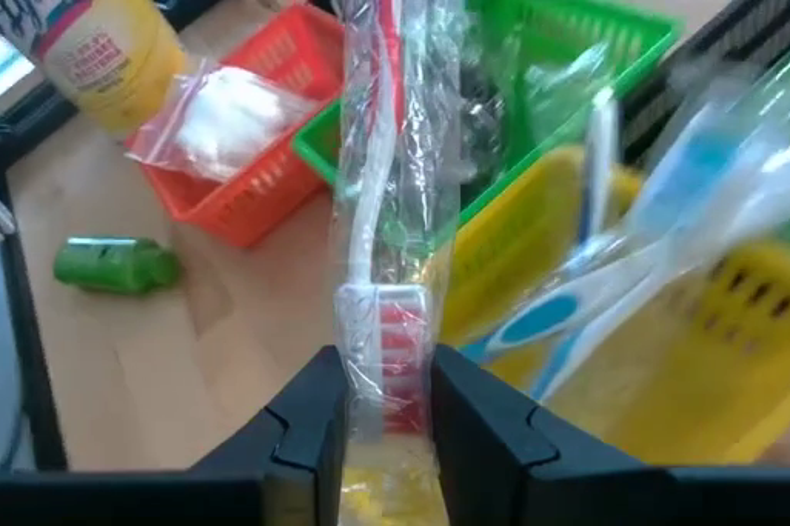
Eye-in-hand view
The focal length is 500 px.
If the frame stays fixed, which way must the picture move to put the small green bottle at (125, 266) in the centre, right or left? right
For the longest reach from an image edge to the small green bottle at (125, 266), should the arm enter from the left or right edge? right
